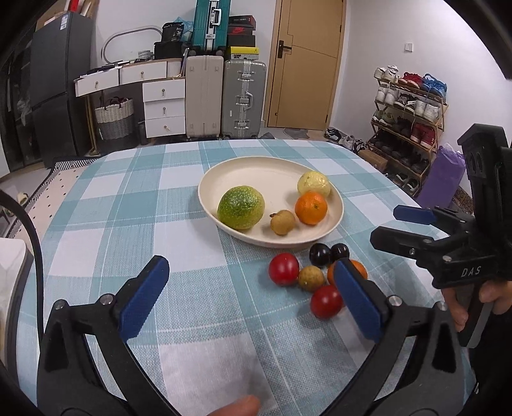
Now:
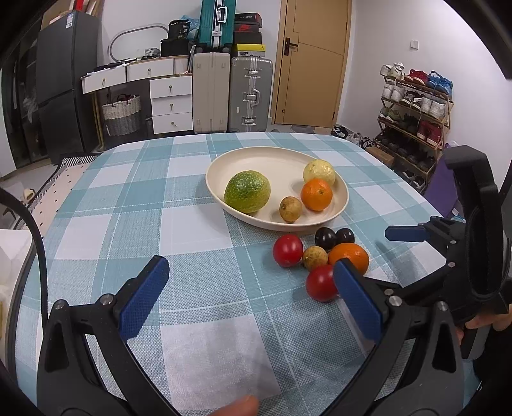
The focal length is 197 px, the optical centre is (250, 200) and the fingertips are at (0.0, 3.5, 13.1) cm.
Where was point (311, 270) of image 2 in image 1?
[309, 292]
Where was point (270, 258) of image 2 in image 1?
[266, 277]
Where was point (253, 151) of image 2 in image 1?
[247, 161]
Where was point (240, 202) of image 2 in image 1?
[233, 220]
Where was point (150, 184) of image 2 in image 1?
[142, 196]
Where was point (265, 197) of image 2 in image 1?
[259, 214]
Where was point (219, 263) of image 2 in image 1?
[213, 282]
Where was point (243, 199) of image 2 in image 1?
[237, 217]
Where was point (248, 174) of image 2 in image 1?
[242, 191]
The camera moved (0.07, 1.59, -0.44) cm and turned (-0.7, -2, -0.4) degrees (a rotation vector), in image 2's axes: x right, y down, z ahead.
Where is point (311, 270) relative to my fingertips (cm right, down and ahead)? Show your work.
Same point in image 1: (309, 292)
Lens distortion: too large to triangulate
Depth: about 17.5 cm
Right of the camera: about 5.9 cm
Down from the camera: about 6.7 cm
From the fingertips = (right, down, depth) - fingertips = (5.9, 6.7, 17.5) - (0.0, 3.5, 13.1) = (5.9, 3.2, 4.4) cm
Would the fingertips close on that exact spot? no
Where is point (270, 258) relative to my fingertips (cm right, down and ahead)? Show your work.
Same point in image 1: (266, 277)
Lens distortion: too large to triangulate
Depth: about 19.9 cm
Right of the camera: about 2.1 cm
Down from the camera: about 6.0 cm
From the fingertips = (right, down, depth) - fingertips = (2.1, 6.0, 19.9) - (0.0, 3.5, 13.1) = (2.1, 2.5, 6.8) cm
Would the fingertips close on that exact spot? no
